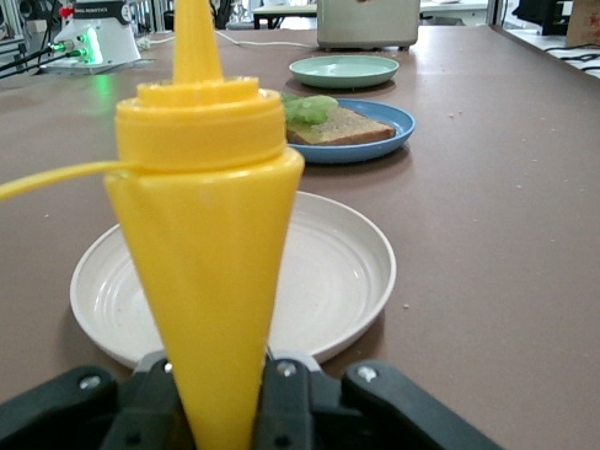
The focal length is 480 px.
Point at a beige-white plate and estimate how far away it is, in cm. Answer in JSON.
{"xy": [338, 269], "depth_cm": 31.5}
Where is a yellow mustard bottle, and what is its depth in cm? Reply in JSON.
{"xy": [204, 194], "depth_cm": 8.8}
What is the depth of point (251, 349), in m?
0.10
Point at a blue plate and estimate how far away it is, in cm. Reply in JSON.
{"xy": [349, 153], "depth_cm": 48.2}
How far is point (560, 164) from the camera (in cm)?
47.5
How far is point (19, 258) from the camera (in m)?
0.35
